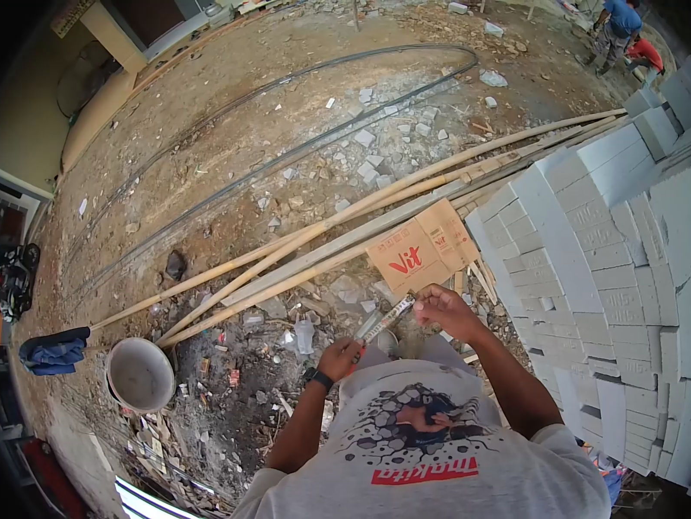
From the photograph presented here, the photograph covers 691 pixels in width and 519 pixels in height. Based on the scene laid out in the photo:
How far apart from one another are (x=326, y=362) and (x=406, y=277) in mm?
1031

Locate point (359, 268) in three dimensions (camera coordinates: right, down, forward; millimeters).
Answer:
(81, 51, 1584)

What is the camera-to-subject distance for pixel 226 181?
1.878m

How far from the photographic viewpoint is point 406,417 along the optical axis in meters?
0.314

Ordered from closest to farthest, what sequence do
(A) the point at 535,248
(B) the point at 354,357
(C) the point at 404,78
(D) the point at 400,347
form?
(B) the point at 354,357, (A) the point at 535,248, (D) the point at 400,347, (C) the point at 404,78

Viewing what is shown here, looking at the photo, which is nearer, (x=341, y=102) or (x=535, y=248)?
(x=535, y=248)

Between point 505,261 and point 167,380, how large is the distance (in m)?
2.087

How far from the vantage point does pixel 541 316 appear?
3.377 feet

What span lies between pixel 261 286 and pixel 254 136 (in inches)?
48.46

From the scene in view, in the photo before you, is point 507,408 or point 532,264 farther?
point 532,264

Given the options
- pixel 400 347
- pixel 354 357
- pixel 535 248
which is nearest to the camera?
pixel 354 357

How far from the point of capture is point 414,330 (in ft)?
4.558

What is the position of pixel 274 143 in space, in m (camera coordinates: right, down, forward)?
(-0.566, -0.904, 1.888)

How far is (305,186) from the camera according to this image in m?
1.796

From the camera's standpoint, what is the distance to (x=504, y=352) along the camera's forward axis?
0.376 m

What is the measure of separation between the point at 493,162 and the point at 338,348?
153.9cm

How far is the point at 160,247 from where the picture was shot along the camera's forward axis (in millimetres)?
1874

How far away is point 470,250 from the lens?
4.819 feet

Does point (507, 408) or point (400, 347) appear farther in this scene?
point (400, 347)

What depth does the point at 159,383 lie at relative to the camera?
4.080 feet

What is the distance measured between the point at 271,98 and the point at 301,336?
194.9 centimetres

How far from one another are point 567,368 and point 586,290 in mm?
567

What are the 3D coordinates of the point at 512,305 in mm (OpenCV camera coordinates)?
(957, 266, 1297)
